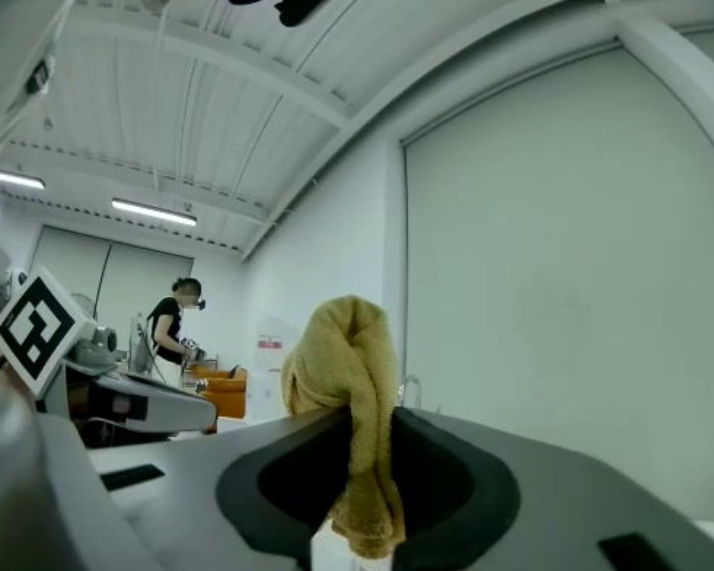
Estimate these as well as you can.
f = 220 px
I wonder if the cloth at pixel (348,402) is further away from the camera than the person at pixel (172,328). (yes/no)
no
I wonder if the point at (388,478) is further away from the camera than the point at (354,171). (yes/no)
no
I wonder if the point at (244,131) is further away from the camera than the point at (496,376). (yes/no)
yes
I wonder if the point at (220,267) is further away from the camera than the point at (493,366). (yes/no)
yes
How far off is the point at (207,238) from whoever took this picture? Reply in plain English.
11.9 ft or so.
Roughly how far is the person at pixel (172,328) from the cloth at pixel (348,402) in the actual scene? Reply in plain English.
About 6.0 ft apart.
